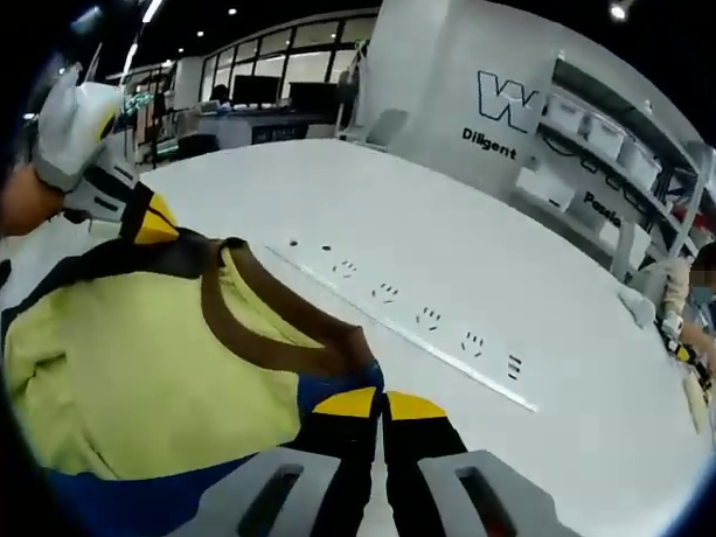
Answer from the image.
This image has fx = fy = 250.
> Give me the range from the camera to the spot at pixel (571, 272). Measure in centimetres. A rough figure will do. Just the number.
34
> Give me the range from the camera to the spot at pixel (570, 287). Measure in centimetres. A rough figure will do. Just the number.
29
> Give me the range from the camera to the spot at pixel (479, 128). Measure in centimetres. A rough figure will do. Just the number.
177
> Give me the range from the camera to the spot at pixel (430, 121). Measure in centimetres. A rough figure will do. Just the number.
198
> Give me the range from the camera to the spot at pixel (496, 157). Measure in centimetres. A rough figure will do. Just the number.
179
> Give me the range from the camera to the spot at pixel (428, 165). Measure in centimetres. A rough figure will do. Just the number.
219
